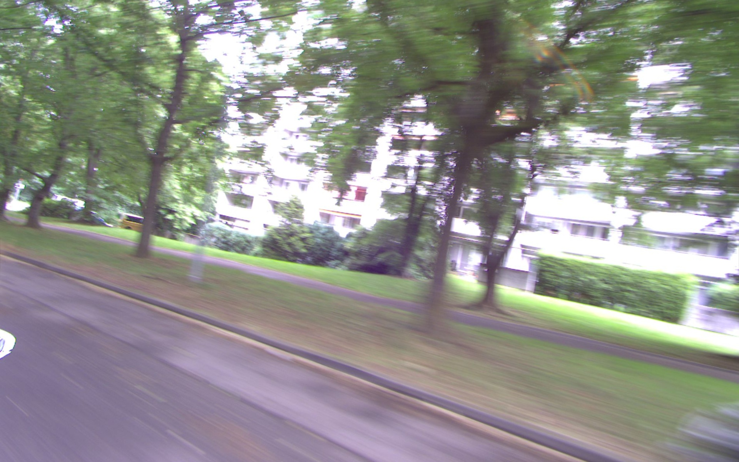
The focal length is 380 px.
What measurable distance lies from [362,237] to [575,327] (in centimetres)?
1498

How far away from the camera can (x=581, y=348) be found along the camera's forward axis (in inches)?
324

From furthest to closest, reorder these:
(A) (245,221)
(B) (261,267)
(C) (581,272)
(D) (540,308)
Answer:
(A) (245,221), (C) (581,272), (B) (261,267), (D) (540,308)

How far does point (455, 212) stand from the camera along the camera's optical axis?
6357mm

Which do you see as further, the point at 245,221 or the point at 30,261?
the point at 245,221

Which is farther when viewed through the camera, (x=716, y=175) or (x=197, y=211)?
(x=197, y=211)

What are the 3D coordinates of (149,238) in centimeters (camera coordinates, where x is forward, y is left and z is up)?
(1140, 666, 9)

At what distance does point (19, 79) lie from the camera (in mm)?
12324

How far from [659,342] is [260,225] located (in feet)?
123

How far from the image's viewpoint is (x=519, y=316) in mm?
12440

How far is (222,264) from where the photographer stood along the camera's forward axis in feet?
51.0

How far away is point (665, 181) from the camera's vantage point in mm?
13256

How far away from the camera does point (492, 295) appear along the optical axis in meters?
13.0

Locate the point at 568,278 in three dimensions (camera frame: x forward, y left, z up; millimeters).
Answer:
(22515, -11685, -2131)

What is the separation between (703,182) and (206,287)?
13997 millimetres

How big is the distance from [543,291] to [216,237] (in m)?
25.3

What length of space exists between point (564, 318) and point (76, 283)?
13.9m

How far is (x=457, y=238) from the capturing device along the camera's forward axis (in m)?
6.37

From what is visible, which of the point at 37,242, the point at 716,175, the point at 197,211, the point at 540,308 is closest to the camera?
the point at 716,175

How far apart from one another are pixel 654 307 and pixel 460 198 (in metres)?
19.3

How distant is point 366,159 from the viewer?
1763 cm

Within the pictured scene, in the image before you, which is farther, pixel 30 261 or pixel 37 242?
pixel 37 242

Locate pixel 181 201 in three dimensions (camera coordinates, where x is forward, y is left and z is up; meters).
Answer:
(34.80, 17.40, 3.56)
